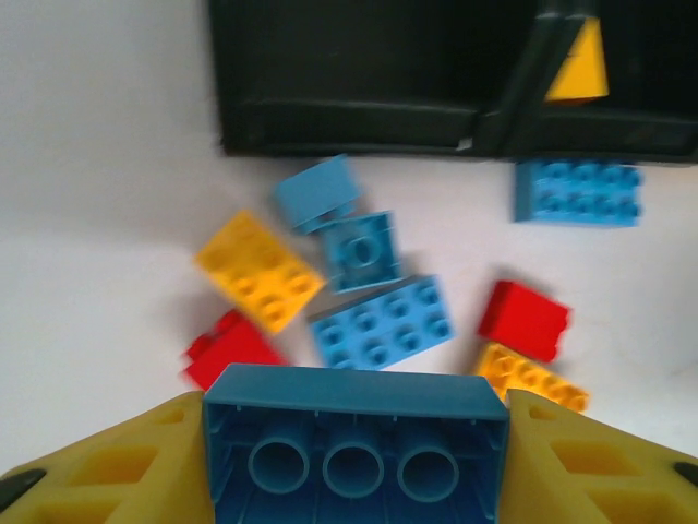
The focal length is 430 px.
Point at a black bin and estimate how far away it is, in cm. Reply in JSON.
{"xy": [321, 76], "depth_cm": 20.5}
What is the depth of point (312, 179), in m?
0.175
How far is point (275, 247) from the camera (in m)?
0.183
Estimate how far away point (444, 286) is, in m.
0.222
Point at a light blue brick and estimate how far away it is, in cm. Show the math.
Location: (321, 193)
Edge pixels: (283, 213), (353, 180)
Apparent size = sqrt((353 - 283)^2 + (213 - 180)^2) = 77 px
Actual size ≈ 3.2 cm
Depth = focal length * actual size / apparent size = 430 * 3.2 / 77 = 17.9 cm
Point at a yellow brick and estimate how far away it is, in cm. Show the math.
Location: (245, 261)
Edge pixels: (216, 235), (299, 309)
Apparent size = sqrt((299 - 216)^2 + (309 - 235)^2) = 111 px
Actual size ≈ 4.7 cm
Depth = focal length * actual size / apparent size = 430 * 4.7 / 111 = 18.2 cm
